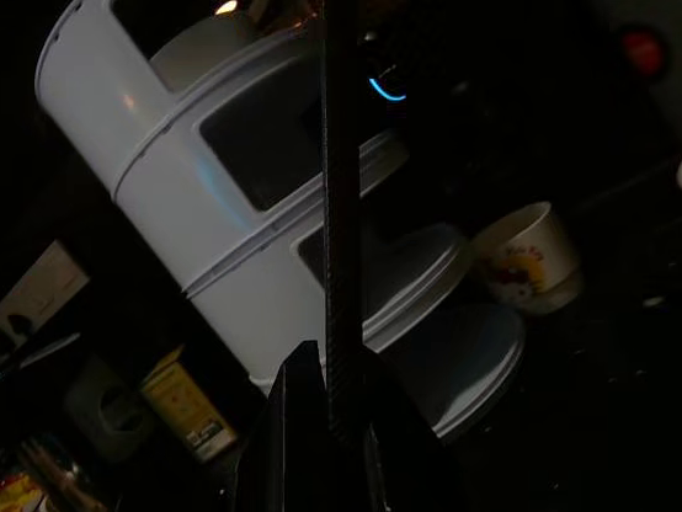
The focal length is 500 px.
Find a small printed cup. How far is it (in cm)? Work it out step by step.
Pixel: (527, 257)
Opposite edges: (506, 217), (553, 311)
Apparent size = √((553 - 506)² + (311 - 217)²) = 105 px
Actual size ≈ 10.0 cm
Depth = focal length × actual size / apparent size = 500 × 10.0 / 105 = 47.6 cm
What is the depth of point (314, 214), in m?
0.365
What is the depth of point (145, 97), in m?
0.353
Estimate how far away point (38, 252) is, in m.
0.802
